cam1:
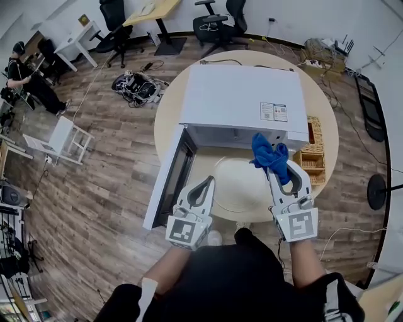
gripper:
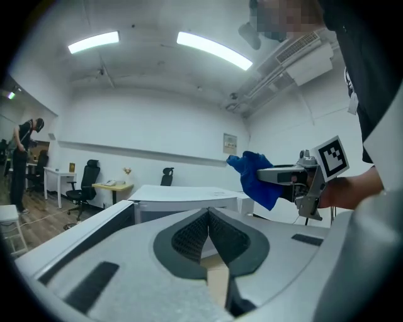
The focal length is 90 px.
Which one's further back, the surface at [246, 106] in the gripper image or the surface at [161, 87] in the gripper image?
Between the surface at [161, 87] in the gripper image and the surface at [246, 106] in the gripper image, the one that lies farther from the camera is the surface at [246, 106] in the gripper image.
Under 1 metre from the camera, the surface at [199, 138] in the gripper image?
no
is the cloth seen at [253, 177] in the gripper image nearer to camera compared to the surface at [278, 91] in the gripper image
yes
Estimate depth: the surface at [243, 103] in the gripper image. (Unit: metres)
In camera coordinates, the surface at [243, 103] in the gripper image has a depth of 2.32 metres.
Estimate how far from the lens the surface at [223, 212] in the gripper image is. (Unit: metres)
Along the camera's viewing axis, the surface at [223, 212] in the gripper image is 0.09 metres out.
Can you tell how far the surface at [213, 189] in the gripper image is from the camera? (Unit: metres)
The distance from the camera to the surface at [213, 189] in the gripper image comes out to 0.47 metres.
